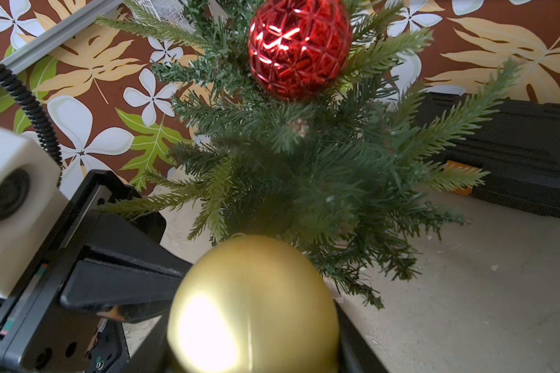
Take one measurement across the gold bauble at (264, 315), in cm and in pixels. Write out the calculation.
Actual span ≈ 5.1 cm
Opposite edges: (170, 315), (336, 315)
Span in the image = 336 − 170 = 166 px
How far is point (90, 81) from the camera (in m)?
0.61
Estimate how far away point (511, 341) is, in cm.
26.5
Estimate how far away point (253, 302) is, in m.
0.07
